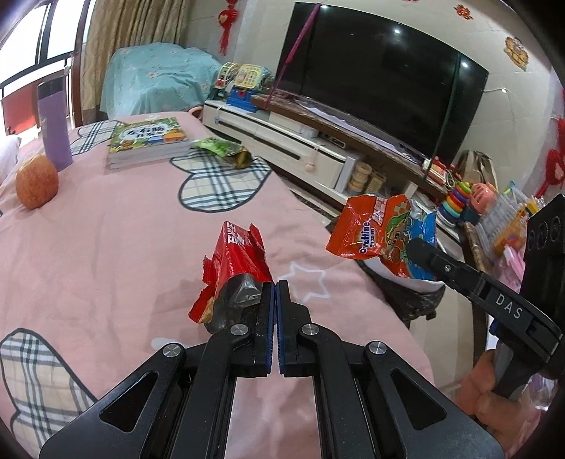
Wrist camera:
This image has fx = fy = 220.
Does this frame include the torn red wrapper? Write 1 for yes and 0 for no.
1
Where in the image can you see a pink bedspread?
column 106, row 254
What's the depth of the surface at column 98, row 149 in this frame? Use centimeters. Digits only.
33.8
